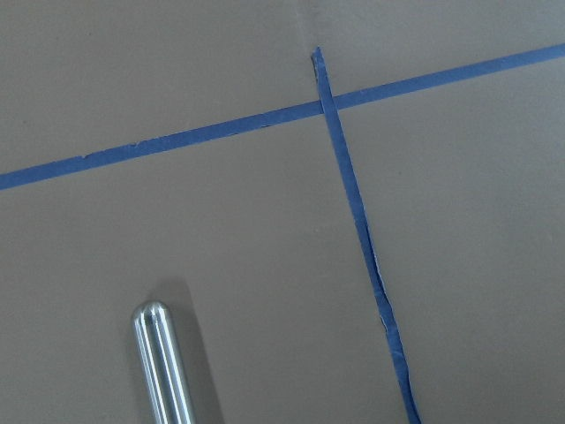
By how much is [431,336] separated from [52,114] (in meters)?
0.296

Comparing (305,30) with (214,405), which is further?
(305,30)

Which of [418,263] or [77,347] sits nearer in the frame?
[77,347]

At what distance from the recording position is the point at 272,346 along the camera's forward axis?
275mm

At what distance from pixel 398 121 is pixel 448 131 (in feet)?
0.126

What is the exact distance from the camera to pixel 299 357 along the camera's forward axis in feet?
0.907

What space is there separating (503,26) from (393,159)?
139mm

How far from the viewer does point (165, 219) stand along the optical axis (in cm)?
27.1

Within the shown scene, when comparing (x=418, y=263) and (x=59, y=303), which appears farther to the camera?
(x=418, y=263)

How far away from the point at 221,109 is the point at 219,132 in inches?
0.60

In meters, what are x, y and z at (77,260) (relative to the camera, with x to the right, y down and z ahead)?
(-0.131, 0.029, 0.262)

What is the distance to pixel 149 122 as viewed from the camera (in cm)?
27.3

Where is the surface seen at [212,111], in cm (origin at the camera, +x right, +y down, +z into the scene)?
(-4.8, -7.0, 27.9)

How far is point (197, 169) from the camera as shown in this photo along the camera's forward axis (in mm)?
275

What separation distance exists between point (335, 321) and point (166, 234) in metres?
0.128

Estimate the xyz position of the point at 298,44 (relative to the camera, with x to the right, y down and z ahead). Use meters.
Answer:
(0.011, -0.120, 0.289)

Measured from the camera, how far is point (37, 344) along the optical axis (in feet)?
0.839

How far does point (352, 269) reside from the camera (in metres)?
0.285

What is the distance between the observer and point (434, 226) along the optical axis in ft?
0.968

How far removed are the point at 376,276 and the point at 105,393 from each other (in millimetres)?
193

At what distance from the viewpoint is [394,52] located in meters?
0.299
